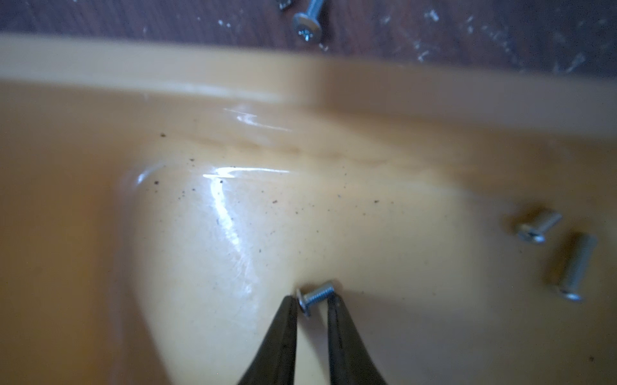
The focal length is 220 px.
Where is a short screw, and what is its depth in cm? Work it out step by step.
Location: (307, 27)
Opposite edges: (292, 19), (318, 21)
Size in the image = sqrt((318 - 292)^2 + (21 - 19)^2) = 26 px
Physical size ≈ 1.0 cm
Depth = focal length * physical size / size in the image = 220 * 1.0 / 26 = 8.5 cm
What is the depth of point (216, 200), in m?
0.097
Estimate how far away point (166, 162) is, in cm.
9.6
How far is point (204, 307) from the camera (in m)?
0.104
